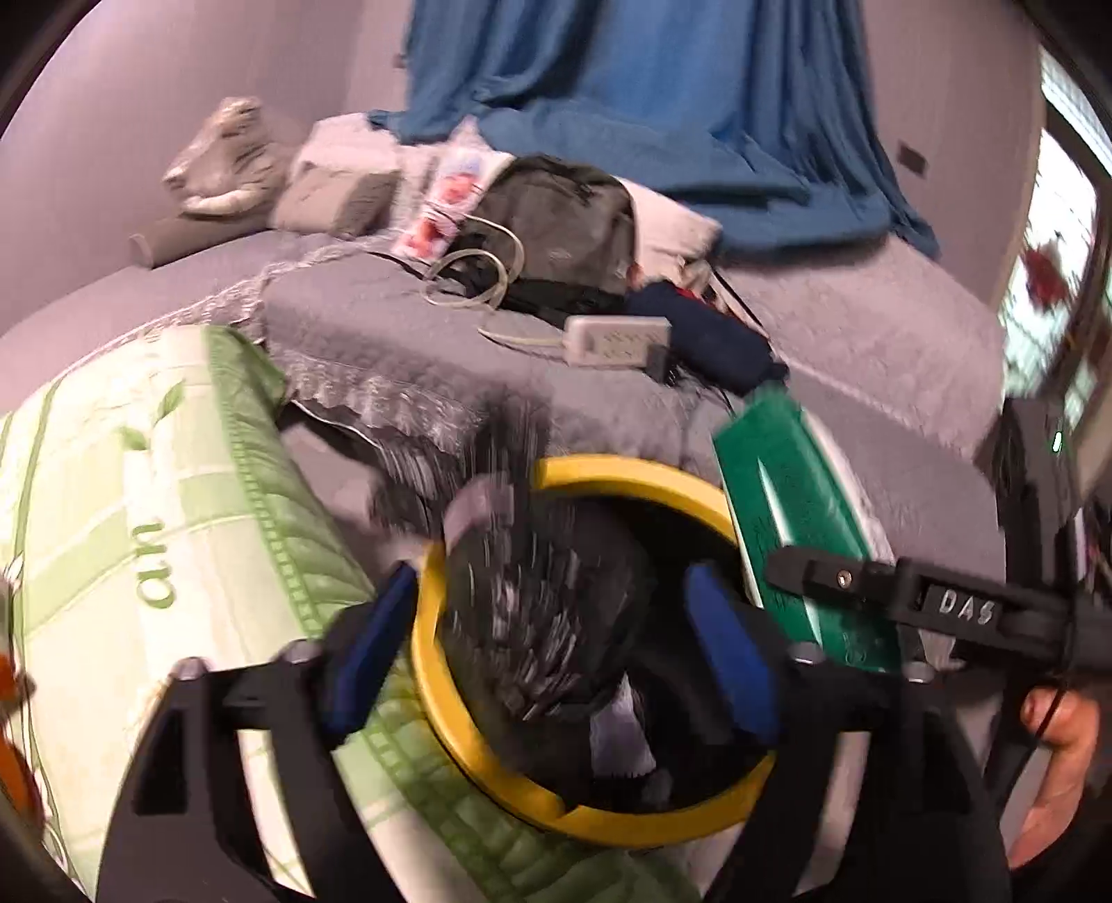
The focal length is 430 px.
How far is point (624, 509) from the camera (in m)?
0.334
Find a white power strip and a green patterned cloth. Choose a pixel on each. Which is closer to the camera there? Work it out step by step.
White power strip: at (592, 340), depth ≈ 64.7 cm
Green patterned cloth: at (214, 547), depth ≈ 16.6 cm
Compare the depths: 16.6 < 64.7
Closer: green patterned cloth
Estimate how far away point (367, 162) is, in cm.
116.1
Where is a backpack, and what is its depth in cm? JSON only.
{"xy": [569, 214], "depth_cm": 83.6}
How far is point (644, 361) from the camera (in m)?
0.699
